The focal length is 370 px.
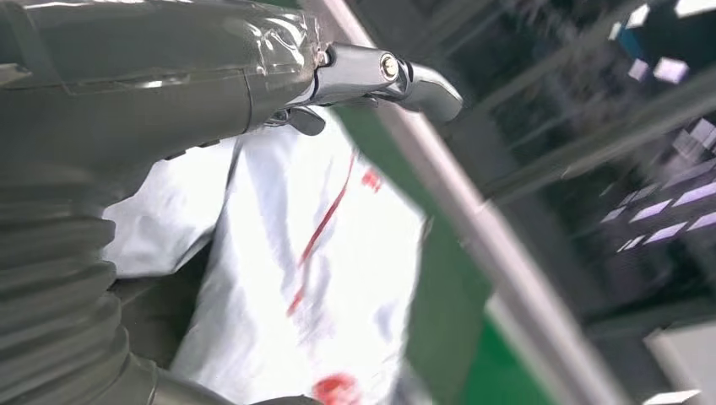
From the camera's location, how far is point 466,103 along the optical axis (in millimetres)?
2199
